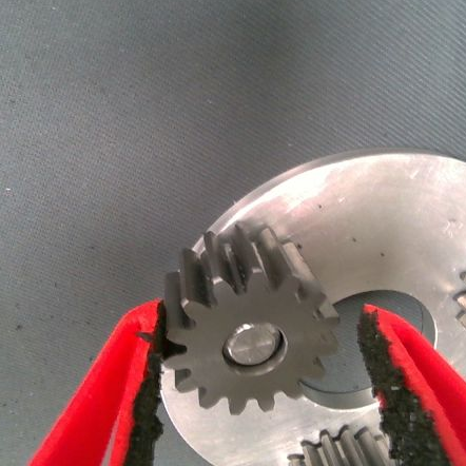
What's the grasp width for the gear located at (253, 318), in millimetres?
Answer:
Close to 38 millimetres.
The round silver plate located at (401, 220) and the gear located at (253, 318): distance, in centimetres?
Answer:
I get 6.7 centimetres.
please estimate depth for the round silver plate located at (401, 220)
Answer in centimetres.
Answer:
Roughly 12.9 centimetres from the viewpoint.
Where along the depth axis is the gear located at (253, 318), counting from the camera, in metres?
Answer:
The camera is 0.089 metres from the gear located at (253, 318).
